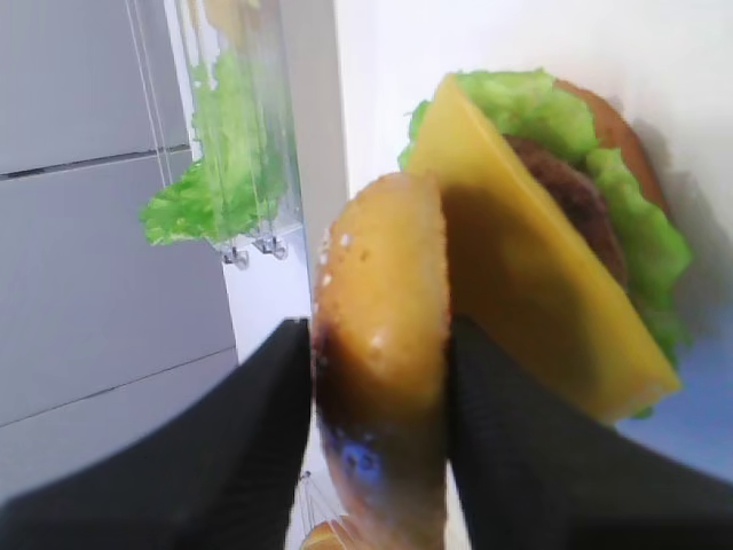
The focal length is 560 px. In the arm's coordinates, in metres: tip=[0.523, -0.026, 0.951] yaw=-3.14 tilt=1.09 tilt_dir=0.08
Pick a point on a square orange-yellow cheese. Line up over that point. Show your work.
Square orange-yellow cheese: at (527, 287)
Going straight down, the gripper lands at: (532, 324)
Offset right in the picture ~ -0.003 m
Offset up in the picture ~ 0.009 m
Picture right, in the arm's axes = (cos(yaw), sin(yaw)) = (cos(-3.14), sin(-3.14)) = (-1.000, -0.002)
Picture up, in the arm's axes = (-sin(yaw), cos(yaw)) = (0.002, -1.000)
Move = offset right * picture right + offset up * picture up = -0.003 * (-1.000, -0.002) + 0.009 * (0.002, -1.000) = (0.003, -0.009) m
New position = tip + move = (0.523, -0.026) + (0.003, -0.009) = (0.526, -0.035) m
Length of the move = sqrt(0.003**2 + (-0.009)**2) = 0.009 m
Lined up to begin with (within 0.02 m)? 0.009 < 0.02, so yes
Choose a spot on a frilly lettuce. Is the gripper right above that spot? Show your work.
Frilly lettuce: at (641, 228)
Going straight down, the gripper lands at: (532, 324)
Offset right in the picture ~ 0.006 m
Offset up in the picture ~ 0.023 m
Picture right, in the arm's axes = (cos(yaw), sin(yaw)) = (cos(-3.14), sin(-3.14)) = (-1.000, -0.002)
Picture up, in the arm's axes = (-sin(yaw), cos(yaw)) = (0.002, -1.000)
Move = offset right * picture right + offset up * picture up = 0.006 * (-1.000, -0.002) + 0.023 * (0.002, -1.000) = (-0.006, -0.023) m
New position = tip + move = (0.523, -0.026) + (-0.006, -0.023) = (0.517, -0.049) m
Length of the move = sqrt((-0.006)**2 + (-0.023)**2) = 0.024 m
Lined up (within 0.02 m)? 0.024 >= 0.02, so no
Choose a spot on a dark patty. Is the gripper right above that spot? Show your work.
Dark patty: at (567, 195)
Going straight down, the gripper lands at: (532, 324)
Offset right in the picture ~ -0.004 m
Offset up in the picture ~ 0.031 m
Picture right, in the arm's axes = (cos(yaw), sin(yaw)) = (cos(-3.14), sin(-3.14)) = (-1.000, -0.002)
Picture up, in the arm's axes = (-sin(yaw), cos(yaw)) = (0.002, -1.000)
Move = offset right * picture right + offset up * picture up = -0.004 * (-1.000, -0.002) + 0.031 * (0.002, -1.000) = (0.004, -0.031) m
New position = tip + move = (0.523, -0.026) + (0.004, -0.031) = (0.527, -0.057) m
Length of the move = sqrt(0.004**2 + (-0.031)**2) = 0.031 m
Lined up (within 0.02 m)? 0.031 >= 0.02, so no
